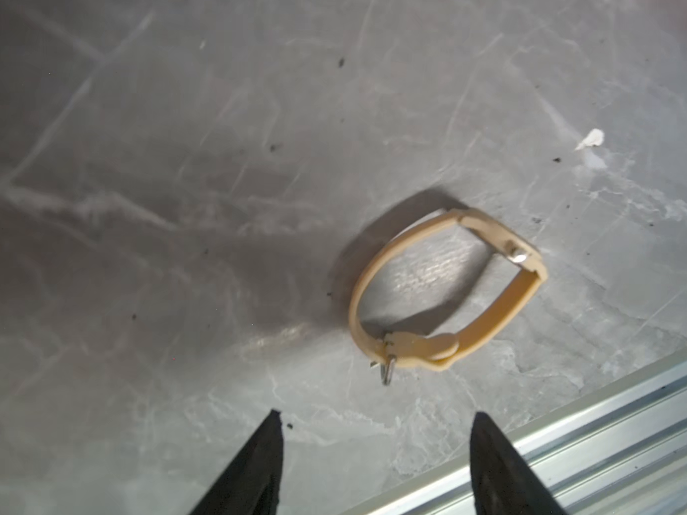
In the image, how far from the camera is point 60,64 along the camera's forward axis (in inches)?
4.32

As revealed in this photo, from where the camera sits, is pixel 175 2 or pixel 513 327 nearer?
pixel 175 2

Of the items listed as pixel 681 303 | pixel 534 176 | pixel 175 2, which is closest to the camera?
pixel 175 2

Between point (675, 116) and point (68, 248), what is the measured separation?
247 mm

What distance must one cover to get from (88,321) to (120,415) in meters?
0.038

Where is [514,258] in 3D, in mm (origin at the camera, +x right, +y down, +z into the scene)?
(68, 0, 125)

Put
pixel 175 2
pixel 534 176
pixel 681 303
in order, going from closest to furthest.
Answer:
pixel 175 2 → pixel 534 176 → pixel 681 303

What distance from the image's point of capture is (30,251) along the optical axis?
12.4cm

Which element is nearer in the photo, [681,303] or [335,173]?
[335,173]

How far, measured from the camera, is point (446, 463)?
0.170 meters

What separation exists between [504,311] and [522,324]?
35 millimetres

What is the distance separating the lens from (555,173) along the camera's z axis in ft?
0.436

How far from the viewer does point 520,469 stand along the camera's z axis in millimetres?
70

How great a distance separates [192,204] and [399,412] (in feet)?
0.398

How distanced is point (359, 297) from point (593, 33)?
0.136 meters

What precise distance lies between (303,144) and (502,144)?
0.079 m

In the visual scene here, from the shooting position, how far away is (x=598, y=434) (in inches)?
7.01

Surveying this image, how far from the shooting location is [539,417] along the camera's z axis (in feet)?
0.550

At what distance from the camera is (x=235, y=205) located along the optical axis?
0.412 ft

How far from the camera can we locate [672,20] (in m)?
0.120

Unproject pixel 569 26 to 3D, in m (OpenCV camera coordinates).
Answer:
(0.088, -0.084, 0.117)

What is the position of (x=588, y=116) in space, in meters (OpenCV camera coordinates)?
(0.103, -0.056, 0.127)

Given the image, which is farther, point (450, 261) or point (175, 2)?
point (450, 261)
